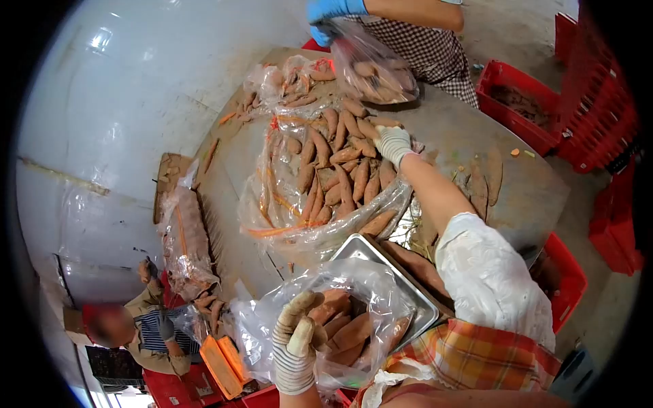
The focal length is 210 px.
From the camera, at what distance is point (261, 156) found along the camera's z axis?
0.782 metres

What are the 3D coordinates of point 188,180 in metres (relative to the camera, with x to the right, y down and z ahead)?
(-0.985, -0.157, 1.187)

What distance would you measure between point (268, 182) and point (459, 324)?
717 millimetres

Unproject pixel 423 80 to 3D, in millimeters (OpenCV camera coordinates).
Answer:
(302, -403, 546)

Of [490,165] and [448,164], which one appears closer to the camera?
[490,165]

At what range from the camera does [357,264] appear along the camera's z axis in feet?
1.255

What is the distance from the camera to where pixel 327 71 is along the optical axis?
77.7 cm

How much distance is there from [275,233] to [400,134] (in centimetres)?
44.0

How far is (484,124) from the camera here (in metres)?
0.435

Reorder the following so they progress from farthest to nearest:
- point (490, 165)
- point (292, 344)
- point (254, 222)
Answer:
point (254, 222), point (490, 165), point (292, 344)

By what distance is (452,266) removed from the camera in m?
0.236

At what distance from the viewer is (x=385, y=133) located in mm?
486

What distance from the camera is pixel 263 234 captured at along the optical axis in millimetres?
641

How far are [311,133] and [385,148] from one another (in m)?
0.319

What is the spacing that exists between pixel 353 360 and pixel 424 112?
651 millimetres

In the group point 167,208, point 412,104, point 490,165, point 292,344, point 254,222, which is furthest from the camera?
point 167,208

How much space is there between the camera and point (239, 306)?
0.690 metres

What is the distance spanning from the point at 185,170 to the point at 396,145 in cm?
158.0

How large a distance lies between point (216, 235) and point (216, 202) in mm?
178

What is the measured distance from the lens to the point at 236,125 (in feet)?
3.433

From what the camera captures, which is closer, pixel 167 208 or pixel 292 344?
pixel 292 344

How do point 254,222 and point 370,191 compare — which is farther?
point 254,222

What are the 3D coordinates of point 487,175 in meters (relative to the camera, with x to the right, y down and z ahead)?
(0.378, -0.067, 0.400)
